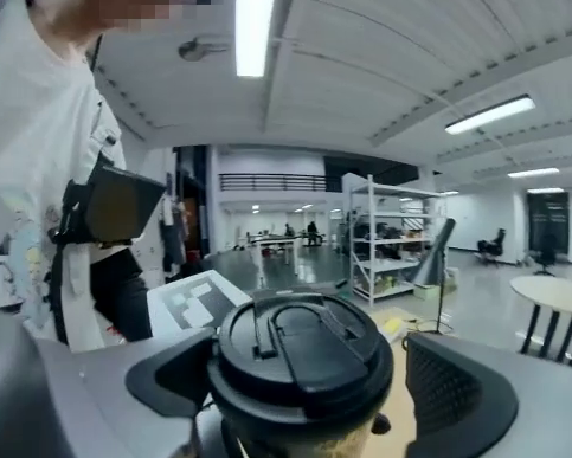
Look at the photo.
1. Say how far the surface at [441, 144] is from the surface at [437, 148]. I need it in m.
0.15 m
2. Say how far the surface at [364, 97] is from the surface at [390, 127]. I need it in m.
0.81 m
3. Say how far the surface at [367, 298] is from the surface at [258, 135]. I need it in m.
2.99 m
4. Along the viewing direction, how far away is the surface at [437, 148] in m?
2.67 m
